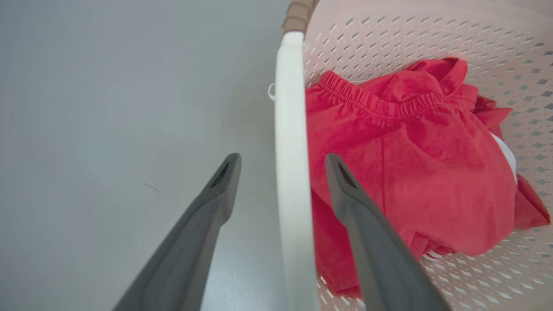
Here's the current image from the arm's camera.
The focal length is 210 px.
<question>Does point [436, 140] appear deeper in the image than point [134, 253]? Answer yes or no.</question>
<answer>No</answer>
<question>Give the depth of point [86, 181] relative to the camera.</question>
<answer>20.0 centimeters</answer>
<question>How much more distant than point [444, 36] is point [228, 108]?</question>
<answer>7.1 centimeters</answer>
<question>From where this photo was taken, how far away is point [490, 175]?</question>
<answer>13.4 centimeters</answer>
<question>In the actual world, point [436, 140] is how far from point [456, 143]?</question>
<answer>1.2 centimeters</answer>
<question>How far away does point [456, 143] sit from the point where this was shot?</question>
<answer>14.5 centimeters</answer>
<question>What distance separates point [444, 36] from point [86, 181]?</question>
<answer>34.2 centimeters</answer>
